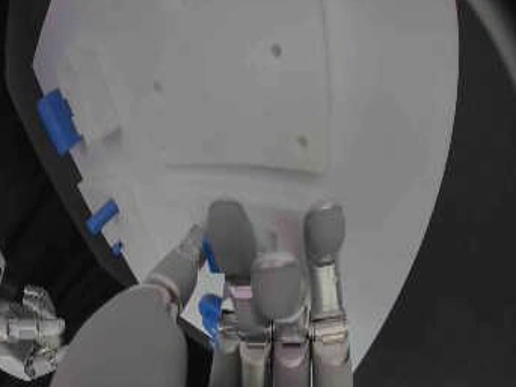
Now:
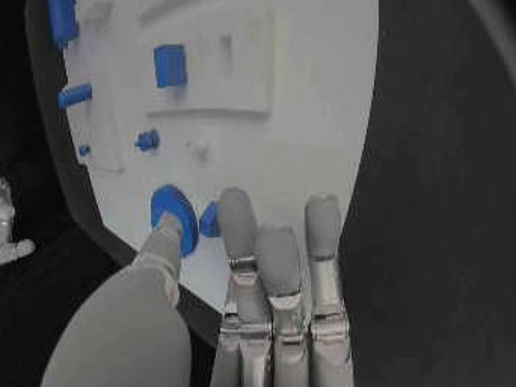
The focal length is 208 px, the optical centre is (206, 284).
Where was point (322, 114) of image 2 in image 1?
[358, 283]
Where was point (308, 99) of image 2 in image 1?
[348, 270]
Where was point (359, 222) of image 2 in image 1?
[382, 342]
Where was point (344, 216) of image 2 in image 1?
[370, 340]
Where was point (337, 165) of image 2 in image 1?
[367, 314]
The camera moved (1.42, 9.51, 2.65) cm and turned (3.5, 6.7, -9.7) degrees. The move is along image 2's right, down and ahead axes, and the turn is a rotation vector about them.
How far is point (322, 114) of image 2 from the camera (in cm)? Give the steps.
Match in image 1: (358, 283)
Lens distortion: too large to triangulate
Estimated depth ≈ 8.8 cm
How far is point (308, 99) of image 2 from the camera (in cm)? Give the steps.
Match in image 1: (348, 270)
Lens distortion: too large to triangulate
Estimated depth ≈ 8.9 cm
